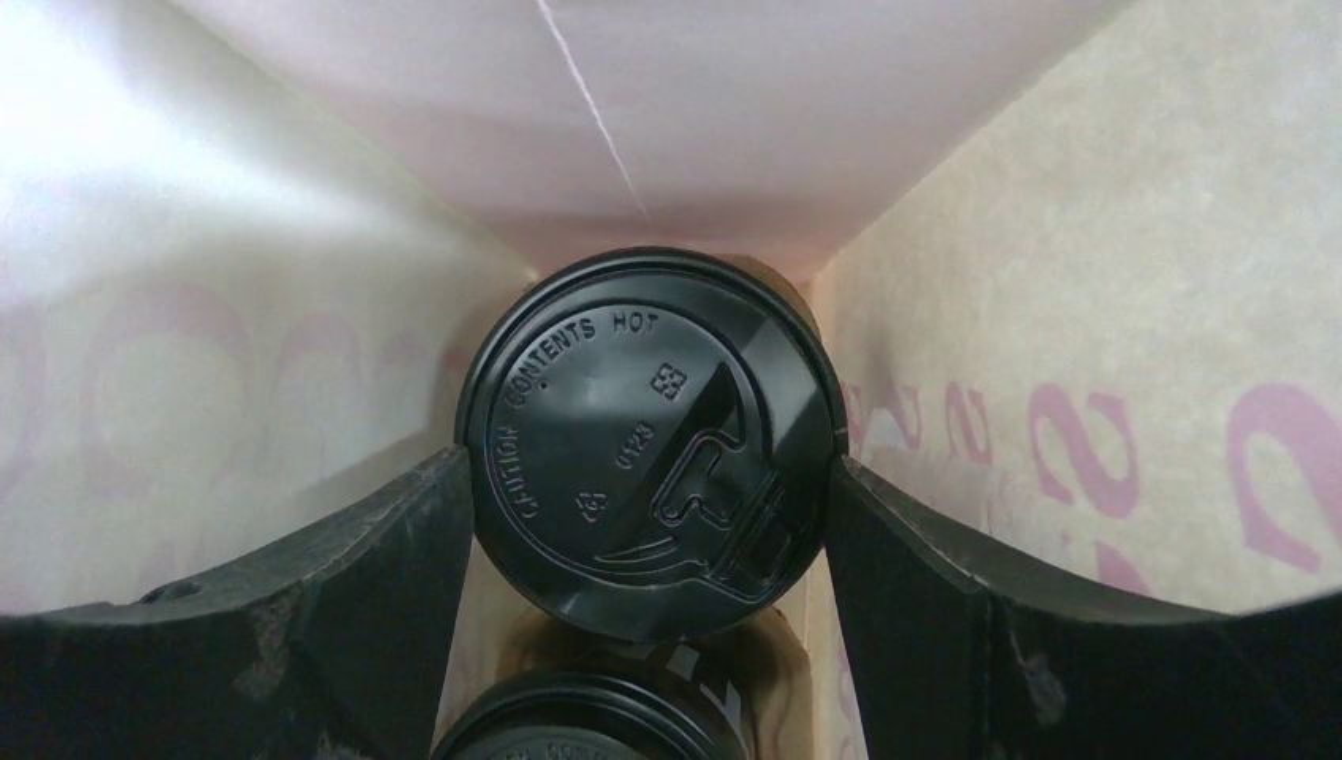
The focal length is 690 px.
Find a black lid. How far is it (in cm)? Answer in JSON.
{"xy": [649, 412], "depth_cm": 14.4}
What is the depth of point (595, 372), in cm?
14.4
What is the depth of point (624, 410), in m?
0.144
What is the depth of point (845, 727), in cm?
18.0
